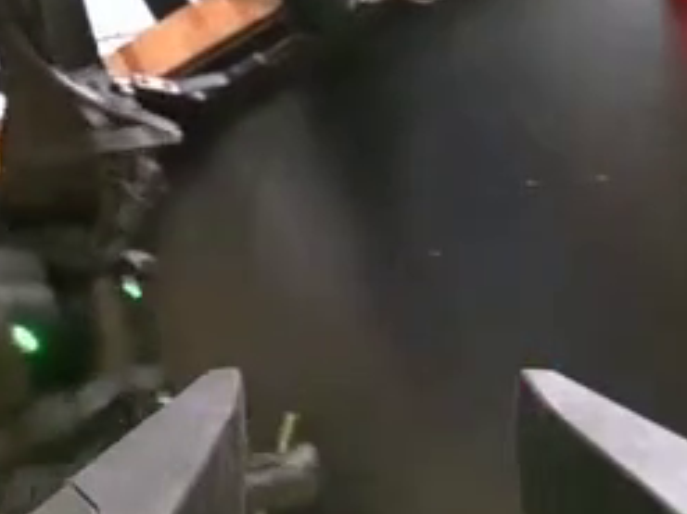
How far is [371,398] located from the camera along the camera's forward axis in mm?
536

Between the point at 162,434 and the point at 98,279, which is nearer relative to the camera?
the point at 162,434

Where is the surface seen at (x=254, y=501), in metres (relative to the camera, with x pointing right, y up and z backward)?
(-0.041, -0.113, -0.416)

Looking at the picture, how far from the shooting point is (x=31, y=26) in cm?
42.1

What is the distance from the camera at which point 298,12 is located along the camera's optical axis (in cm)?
74.0

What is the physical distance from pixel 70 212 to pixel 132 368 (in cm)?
8.2

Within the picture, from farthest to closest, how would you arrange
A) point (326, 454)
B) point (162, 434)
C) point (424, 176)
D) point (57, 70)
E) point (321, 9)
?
point (321, 9), point (424, 176), point (326, 454), point (57, 70), point (162, 434)

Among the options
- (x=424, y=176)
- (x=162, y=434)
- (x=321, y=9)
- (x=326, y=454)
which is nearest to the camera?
(x=162, y=434)

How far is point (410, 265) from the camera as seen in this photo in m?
0.59

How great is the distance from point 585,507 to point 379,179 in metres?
0.57

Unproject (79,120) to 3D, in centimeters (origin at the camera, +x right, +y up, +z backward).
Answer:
(-12.7, 6.5, -42.8)

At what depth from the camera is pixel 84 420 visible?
412 mm

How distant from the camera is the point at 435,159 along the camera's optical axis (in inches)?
25.24

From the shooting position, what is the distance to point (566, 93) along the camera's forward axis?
63.9cm

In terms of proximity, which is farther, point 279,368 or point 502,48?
point 502,48

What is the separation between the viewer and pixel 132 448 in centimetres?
8.1

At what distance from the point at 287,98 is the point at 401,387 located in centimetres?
30.5

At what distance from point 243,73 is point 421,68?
0.15 meters

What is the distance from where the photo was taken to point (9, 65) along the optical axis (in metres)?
0.43

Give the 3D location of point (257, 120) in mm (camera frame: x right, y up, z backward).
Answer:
(-71, 111, -736)

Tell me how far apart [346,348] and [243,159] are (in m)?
0.22

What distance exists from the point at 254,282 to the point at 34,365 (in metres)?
0.26
